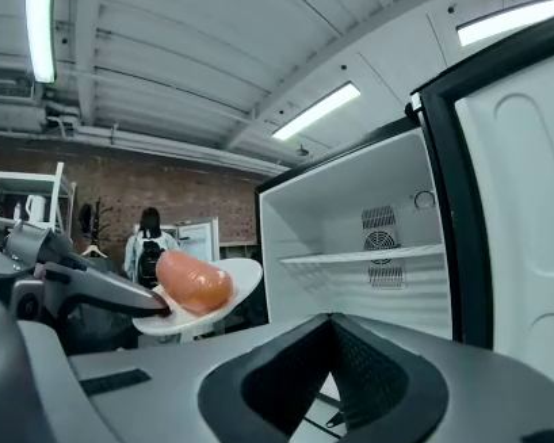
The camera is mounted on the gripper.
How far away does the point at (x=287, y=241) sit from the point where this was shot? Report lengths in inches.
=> Approximately 18.9 in
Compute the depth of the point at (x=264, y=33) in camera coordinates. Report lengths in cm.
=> Approximately 137.2 cm
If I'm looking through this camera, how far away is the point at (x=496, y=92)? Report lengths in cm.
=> Approximately 8.1 cm
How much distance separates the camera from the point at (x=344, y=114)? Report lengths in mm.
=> Approximately 2464 mm
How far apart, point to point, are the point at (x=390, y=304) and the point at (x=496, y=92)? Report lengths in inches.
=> Approximately 17.6 in
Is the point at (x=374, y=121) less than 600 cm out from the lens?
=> Yes
